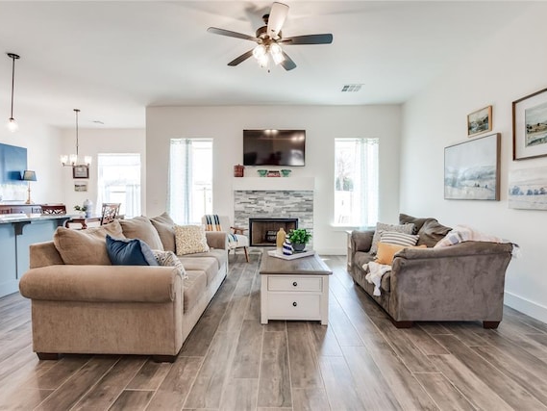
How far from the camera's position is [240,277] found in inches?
158

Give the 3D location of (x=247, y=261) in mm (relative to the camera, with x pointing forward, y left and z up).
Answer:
(4999, 462, -991)

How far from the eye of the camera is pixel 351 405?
5.10ft

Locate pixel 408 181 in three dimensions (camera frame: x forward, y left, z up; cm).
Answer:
(540, -257, 46)

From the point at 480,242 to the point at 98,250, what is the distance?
312 cm

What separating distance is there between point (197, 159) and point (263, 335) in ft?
14.4

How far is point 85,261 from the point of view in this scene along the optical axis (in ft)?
6.67

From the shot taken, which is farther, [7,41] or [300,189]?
[300,189]

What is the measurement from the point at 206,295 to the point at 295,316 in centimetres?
87

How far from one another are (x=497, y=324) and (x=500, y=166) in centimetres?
172

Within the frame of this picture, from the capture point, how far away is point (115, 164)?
7531mm

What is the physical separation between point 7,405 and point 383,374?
220 cm

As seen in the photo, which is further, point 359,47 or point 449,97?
point 449,97

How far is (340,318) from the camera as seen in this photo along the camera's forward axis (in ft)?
8.92

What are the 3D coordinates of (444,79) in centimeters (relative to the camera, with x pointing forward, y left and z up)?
(419, -254, 187)

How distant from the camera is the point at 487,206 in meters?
3.34

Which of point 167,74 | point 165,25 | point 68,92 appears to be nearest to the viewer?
point 165,25

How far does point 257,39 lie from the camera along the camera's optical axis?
107 inches

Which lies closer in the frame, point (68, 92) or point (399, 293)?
point (399, 293)

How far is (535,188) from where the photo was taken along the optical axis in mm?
2683

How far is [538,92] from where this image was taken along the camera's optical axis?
8.75 ft

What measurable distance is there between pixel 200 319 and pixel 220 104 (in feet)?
14.0

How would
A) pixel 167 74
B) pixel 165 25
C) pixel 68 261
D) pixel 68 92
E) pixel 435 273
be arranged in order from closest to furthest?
pixel 68 261 < pixel 435 273 < pixel 165 25 < pixel 167 74 < pixel 68 92
